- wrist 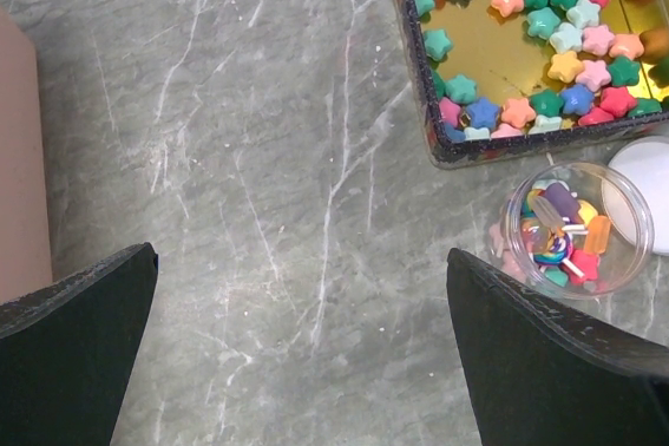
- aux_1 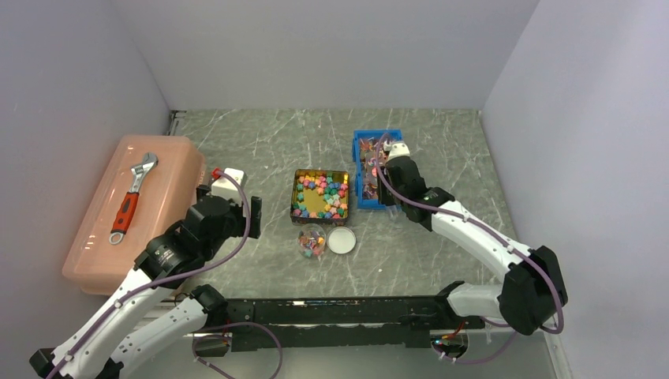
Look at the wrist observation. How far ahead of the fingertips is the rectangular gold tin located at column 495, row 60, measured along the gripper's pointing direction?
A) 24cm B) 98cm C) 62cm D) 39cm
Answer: A)
